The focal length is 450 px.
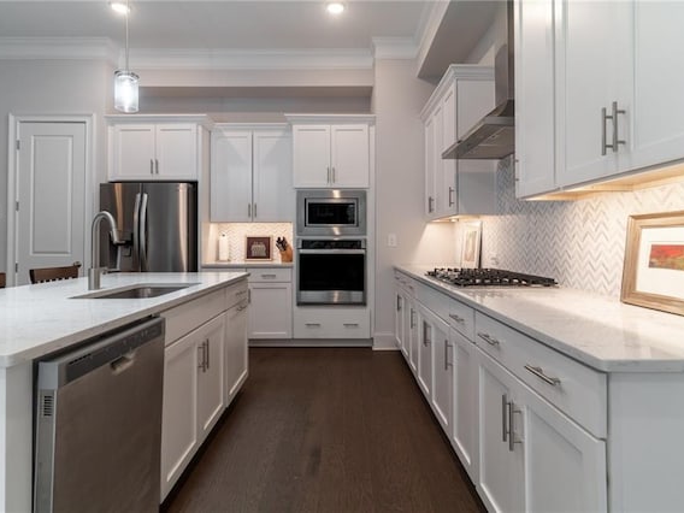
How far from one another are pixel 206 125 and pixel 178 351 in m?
3.38

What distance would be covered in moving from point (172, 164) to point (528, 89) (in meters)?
3.65

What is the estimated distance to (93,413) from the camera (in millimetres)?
1164

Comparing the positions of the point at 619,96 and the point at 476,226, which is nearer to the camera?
the point at 619,96

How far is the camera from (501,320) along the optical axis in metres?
1.50

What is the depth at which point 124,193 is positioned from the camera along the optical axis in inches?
172

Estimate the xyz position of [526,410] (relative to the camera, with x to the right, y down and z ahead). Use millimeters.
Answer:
(537, 447, 1309)

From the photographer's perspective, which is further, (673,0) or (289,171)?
(289,171)

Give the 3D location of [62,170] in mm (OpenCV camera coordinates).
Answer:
(-2828, -869, 4450)

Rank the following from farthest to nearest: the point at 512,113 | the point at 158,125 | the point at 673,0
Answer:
the point at 158,125
the point at 512,113
the point at 673,0

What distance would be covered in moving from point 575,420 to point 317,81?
442cm

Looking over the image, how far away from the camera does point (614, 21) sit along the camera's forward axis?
1345 mm

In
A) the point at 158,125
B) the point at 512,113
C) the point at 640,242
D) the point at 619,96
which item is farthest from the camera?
the point at 158,125

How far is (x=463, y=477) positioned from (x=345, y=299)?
261 centimetres

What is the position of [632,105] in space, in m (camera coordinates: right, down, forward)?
(0.82, -0.43, 1.28)

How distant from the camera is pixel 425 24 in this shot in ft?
13.1

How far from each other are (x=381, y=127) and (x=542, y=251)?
7.88ft

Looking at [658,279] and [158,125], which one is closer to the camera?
[658,279]

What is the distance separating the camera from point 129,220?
4.36 meters

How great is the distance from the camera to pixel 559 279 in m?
2.44

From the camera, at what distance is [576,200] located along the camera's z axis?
2196 mm

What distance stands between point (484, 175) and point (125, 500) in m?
3.01

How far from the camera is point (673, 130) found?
1.12 metres
